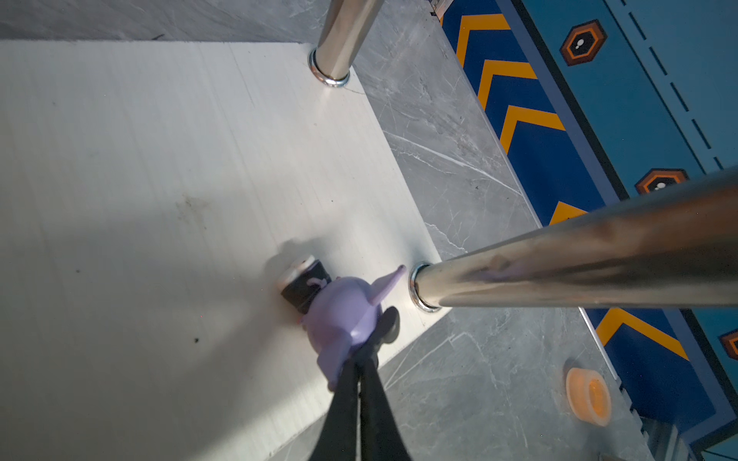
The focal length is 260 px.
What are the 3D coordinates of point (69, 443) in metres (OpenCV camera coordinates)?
(-0.099, 0.070, 0.088)

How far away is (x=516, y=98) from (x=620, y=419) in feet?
1.446

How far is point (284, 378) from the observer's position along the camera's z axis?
0.397 ft

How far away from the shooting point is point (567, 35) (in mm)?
344

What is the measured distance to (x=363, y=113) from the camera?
188 millimetres

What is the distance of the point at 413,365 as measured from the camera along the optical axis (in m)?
0.224

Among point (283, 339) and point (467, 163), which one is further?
point (467, 163)

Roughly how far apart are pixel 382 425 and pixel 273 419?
2.96 inches

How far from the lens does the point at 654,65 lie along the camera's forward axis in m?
0.294

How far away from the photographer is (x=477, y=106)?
400 mm

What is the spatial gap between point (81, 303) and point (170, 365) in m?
0.039

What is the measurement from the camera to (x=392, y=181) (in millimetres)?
182

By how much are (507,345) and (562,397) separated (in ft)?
0.320

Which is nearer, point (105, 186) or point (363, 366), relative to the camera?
point (363, 366)

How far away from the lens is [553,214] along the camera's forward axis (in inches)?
16.72

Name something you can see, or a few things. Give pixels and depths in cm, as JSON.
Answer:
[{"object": "chrome leg", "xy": [559, 272], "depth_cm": 9.4}]

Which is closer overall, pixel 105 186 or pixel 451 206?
pixel 105 186

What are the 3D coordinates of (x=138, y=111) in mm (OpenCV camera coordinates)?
(-107, -51, 124)
